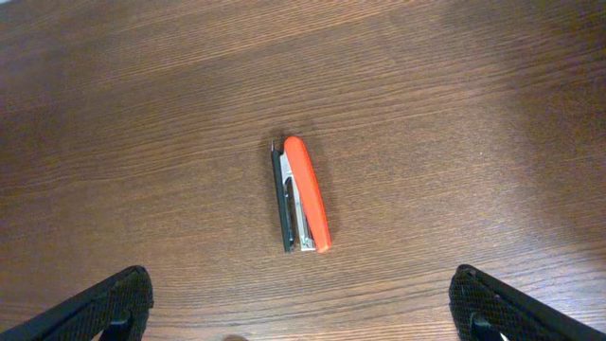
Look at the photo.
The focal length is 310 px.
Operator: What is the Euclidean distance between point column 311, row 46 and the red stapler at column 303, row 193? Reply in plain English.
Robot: roughly 14.6 centimeters
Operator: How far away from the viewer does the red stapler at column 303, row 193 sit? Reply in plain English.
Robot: The camera is 27.0 centimeters from the red stapler at column 303, row 193.
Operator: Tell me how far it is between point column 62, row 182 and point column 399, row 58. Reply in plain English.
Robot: Approximately 38.8 centimeters.
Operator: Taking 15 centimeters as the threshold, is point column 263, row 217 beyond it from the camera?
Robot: Yes.
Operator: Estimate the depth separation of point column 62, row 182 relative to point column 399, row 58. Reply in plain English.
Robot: It's 6.4 centimeters farther away.
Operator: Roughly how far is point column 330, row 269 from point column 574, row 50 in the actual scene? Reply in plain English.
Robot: Straight line: 27.9 centimeters.
